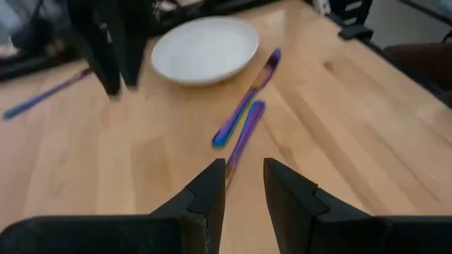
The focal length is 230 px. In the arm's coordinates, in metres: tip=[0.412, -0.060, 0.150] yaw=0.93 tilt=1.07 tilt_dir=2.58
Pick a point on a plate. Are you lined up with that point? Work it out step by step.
Plate: at (205, 49)
Going straight down, the gripper lands at: (261, 248)
Gap right in the picture ≈ -0.076 m
Gap up in the picture ≈ 0.348 m
Picture right, in the arm's axes = (cos(yaw), sin(yaw)) = (cos(0.93), sin(0.93)) = (0.598, 0.802)
Picture up, in the arm's axes = (-sin(yaw), cos(yaw)) = (-0.802, 0.598)
Move = gap right × picture right + gap up × picture up = -0.076 × (0.598, 0.802) + 0.348 × (-0.802, 0.598) = (-0.325, 0.147) m
Target = tip + move = (0.412, -0.060) + (-0.325, 0.147) = (0.087, 0.087) m
Distance to move = √((-0.325)² + 0.147²) = 0.357 m
Lined up (within 0.02 m)? 0.357 ≥ 0.02, so no
